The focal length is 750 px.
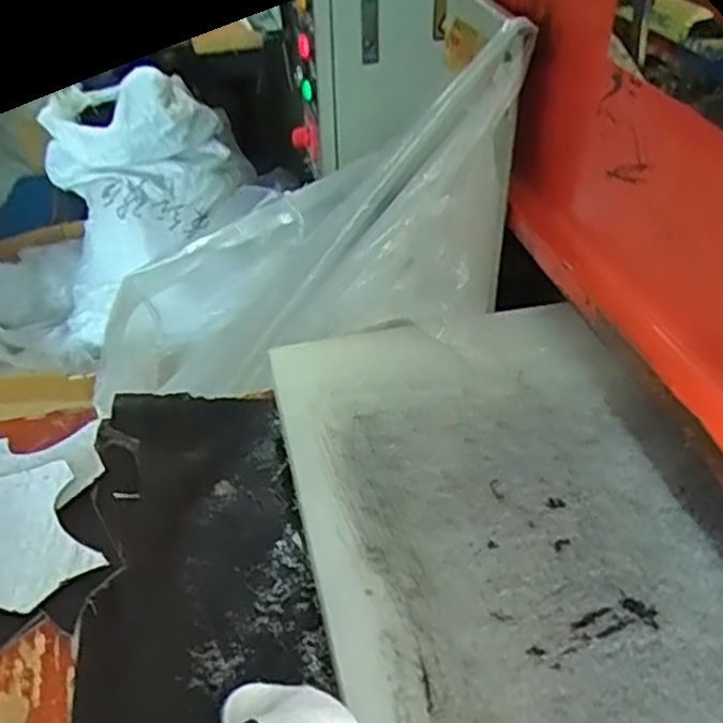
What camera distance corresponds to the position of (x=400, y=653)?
39.4 centimetres

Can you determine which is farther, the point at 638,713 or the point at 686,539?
the point at 686,539

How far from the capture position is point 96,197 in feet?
4.106

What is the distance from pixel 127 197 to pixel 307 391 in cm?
84.1

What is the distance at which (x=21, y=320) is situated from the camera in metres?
1.279

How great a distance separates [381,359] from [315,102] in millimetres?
608

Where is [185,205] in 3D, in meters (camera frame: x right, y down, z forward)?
(-0.291, -0.259, 1.252)

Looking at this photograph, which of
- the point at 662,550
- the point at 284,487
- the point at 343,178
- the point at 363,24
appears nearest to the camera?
the point at 662,550

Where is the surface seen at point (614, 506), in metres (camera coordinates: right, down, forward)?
(0.156, 0.089, 0.465)

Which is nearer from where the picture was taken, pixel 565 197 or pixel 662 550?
pixel 662 550

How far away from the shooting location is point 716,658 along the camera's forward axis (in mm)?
387

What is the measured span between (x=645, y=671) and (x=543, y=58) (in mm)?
436

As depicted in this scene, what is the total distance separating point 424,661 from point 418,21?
2.944 ft

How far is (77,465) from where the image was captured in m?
0.489

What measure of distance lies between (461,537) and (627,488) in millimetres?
113

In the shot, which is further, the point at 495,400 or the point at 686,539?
the point at 495,400

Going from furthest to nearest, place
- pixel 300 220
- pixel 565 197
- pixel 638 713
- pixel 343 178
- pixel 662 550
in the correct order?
pixel 300 220
pixel 343 178
pixel 565 197
pixel 662 550
pixel 638 713

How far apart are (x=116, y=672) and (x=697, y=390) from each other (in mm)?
365

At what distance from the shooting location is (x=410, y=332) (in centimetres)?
58.2

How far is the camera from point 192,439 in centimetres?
54.3

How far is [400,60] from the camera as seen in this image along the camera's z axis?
1060mm

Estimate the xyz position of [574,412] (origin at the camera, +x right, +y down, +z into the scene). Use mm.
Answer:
(149, 36, 528)

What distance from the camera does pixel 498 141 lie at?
0.573 meters
